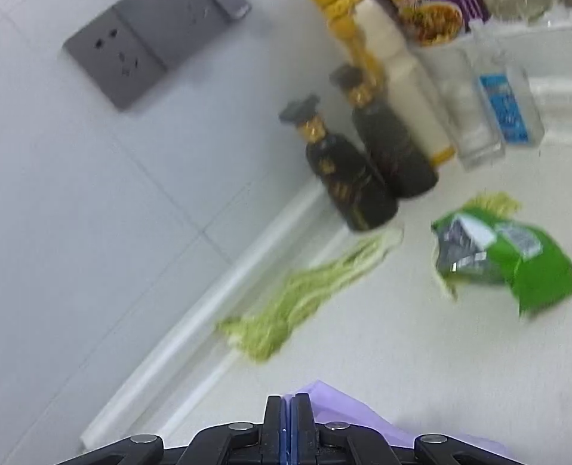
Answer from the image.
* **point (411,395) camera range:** 287 millimeters.
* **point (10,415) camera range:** 369 millimeters.
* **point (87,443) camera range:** 402 millimeters.
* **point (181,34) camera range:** 402 millimeters.
